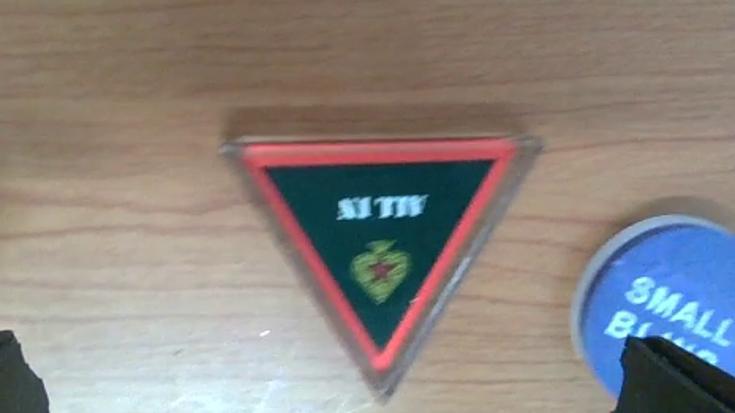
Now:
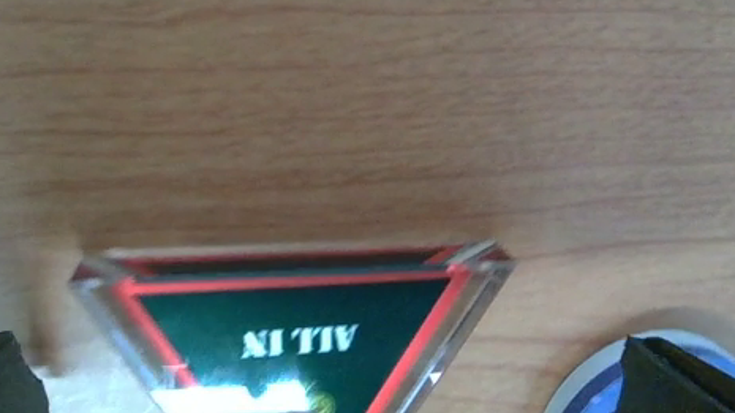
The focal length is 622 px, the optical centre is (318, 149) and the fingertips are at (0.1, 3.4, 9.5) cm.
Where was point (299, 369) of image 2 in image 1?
[381, 230]
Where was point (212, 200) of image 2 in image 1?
[317, 99]
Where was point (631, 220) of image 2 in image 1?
[640, 121]
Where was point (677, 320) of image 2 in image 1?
[684, 207]
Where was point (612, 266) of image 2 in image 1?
[627, 159]
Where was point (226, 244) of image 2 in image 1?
[328, 133]
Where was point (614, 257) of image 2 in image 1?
[628, 151]
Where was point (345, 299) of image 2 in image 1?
[416, 174]
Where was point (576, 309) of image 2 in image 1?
[600, 195]
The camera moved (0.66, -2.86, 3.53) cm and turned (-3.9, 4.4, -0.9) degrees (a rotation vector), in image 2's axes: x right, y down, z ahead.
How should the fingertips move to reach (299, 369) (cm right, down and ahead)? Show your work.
In image 1: (381, 230)
Lens distortion: small
Without the rotation = (381, 230) rotated by (3.9, -4.4, 0.9) degrees = (332, 188)
Disparity in y = 188 − 369 = -181 px
Pixels from centre = 188 − 149 = 39 px
Depth = (focal length × move down − pixels from centre × move ahead) / disparity = (622 × (-2.86) − 39 × 3.53) / (-181) = (-1778.92 − 137.67) / (-181) = -1916.59 / (-181) = 10.6 cm
Right of the camera = (x − centre x) × depth / focal length = (299 − 318) × 10.6 / 622 = -0.3 cm
Down from the camera = (y − centre y) × depth / focal length = (369 − 149) × 10.6 / 622 = 3.7 cm
Offset = (right, down, depth) − fingertips = (-0.3, 3.7, 10.6) − (0.1, 3.4, 9.5) = (-0.4, 0.3, 1.1) cm
Would the fingertips close on that exact spot? maybe
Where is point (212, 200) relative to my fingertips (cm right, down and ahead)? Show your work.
In image 1: (317, 99)
Lens distortion: small
Without the rotation = (317, 99) rotated by (3.9, -4.4, 0.9) degrees = (270, 55)
Disparity in y = 55 − 200 = -145 px
Pixels from centre = 55 − 149 = -94 px
Depth = (focal length × move down − pixels from centre × move ahead) / disparity = (622 × (-2.86) − (-94) × 3.53) / (-145) = (-1778.92 − (-331.82)) / (-145) = -1447.1 / (-145) = 10.0 cm
Right of the camera = (x − centre x) × depth / focal length = (212 − 318) × 10.0 / 622 = -1.7 cm
Down from the camera = (y − centre y) × depth / focal length = (200 − 149) × 10.0 / 622 = 0.8 cm
Offset = (right, down, depth) − fingertips = (-1.7, 0.8, 10.0) − (0.1, 3.4, 9.5) = (-1.8, -2.6, 0.5) cm
Would the fingertips close on that exact spot? no
